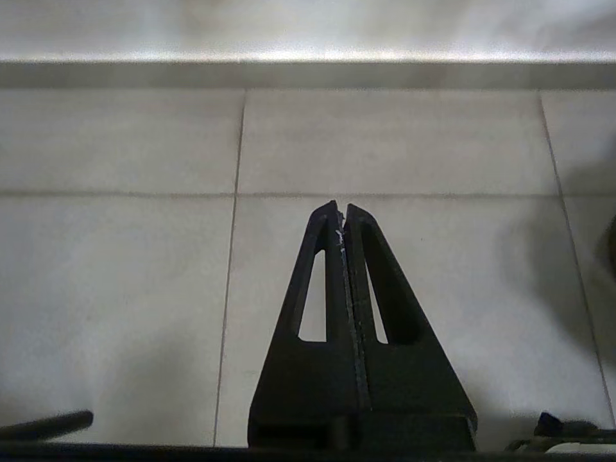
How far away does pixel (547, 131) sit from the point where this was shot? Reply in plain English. The depth of pixel (547, 131) is 78.0 centimeters.
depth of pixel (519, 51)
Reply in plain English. Pixel (519, 51) sits 74.2 centimeters from the camera.
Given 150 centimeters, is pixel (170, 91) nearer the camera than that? yes
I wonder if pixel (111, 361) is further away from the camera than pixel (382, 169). no
